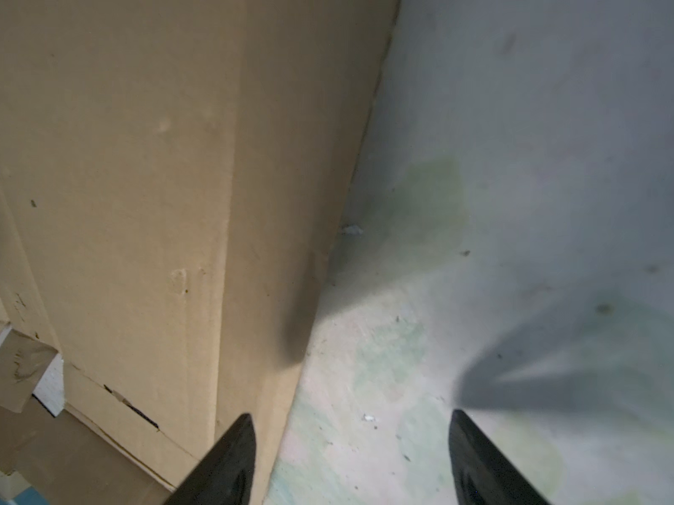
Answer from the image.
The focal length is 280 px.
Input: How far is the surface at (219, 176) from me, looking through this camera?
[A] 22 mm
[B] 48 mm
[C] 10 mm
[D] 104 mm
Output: [D] 104 mm
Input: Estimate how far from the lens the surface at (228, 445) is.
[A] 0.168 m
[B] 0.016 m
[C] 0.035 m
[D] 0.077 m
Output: [D] 0.077 m
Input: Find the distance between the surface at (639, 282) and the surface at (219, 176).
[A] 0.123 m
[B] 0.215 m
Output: [A] 0.123 m
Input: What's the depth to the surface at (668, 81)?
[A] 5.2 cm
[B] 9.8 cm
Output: [A] 5.2 cm
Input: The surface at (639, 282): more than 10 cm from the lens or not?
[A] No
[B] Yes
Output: [A] No
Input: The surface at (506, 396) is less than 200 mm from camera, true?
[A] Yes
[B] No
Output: [A] Yes
